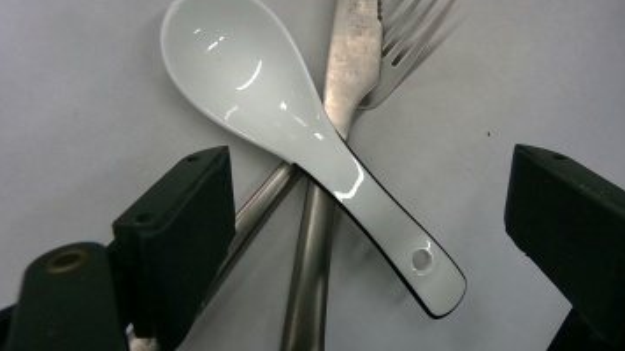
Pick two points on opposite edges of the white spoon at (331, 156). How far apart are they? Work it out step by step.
Actual size ≈ 13.3 cm
Opposite edges: (176, 1), (464, 289)
Size in the image = √((464 - 176)² + (289 - 1)²) = 407 px
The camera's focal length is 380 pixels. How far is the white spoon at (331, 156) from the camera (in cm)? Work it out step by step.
Distance from the camera = focal length · actual size / size in the image = 380 · 13.3 / 407 = 12.4 cm
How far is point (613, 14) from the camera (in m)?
0.196
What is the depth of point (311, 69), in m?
0.151
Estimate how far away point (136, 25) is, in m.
0.140
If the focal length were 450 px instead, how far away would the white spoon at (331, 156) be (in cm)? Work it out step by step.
Distance from the camera = focal length · actual size / size in the image = 450 · 13.3 / 407 = 14.7 cm
